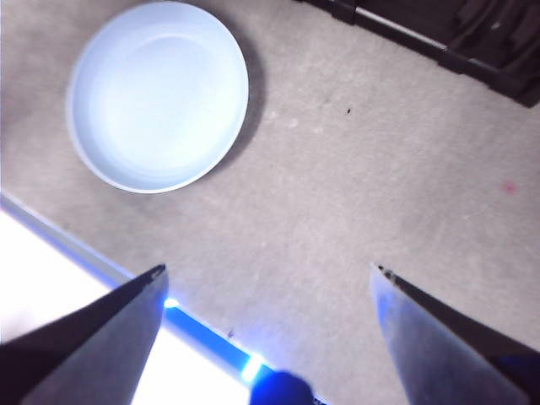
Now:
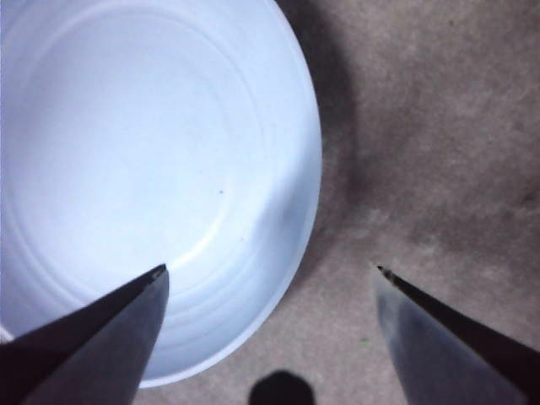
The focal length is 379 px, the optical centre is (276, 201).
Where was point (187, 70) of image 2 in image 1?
[194, 61]
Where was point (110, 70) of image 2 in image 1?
[159, 63]
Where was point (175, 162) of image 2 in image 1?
[188, 100]
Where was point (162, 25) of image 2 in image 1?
[183, 44]
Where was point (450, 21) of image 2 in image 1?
[296, 39]
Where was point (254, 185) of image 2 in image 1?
[223, 106]
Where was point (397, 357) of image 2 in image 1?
on the gripper
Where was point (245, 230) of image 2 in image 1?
[220, 126]
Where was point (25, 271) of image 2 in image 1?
[112, 155]
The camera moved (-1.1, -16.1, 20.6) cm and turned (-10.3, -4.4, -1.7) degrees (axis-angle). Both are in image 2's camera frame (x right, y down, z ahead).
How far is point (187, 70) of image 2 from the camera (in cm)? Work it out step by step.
Match in image 1: (194, 61)
Lens distortion: small
Corrected for the turn = (194, 61) rotated by (10.3, 4.4, 1.7) degrees = (224, -22)
Parallax in y = -22 - 70 = -92 px
Pixels from centre = -22 - 201 = -223 px
Depth = (focal length × move down - pixels from centre × move ahead) / parallax = (379 × (-16.1) - (-223) × 20.6) / (-92) = (-6101.9 - (-4593.8)) / (-92) = -1508.1 / (-92) = 16.4 cm
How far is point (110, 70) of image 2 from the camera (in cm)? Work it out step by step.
Match in image 1: (159, 63)
Lens distortion: small
Corrected for the turn = (159, 63) rotated by (10.3, 4.4, 1.7) degrees = (187, -20)
Parallax in y = -20 - 70 = -90 px
Pixels from centre = -20 - 201 = -221 px
Depth = (focal length × move down - pixels from centre × move ahead) / parallax = (379 × (-16.1) - (-221) × 20.6) / (-90) = (-6101.9 - (-4552.6)) / (-90) = -1549.3 / (-90) = 17.2 cm
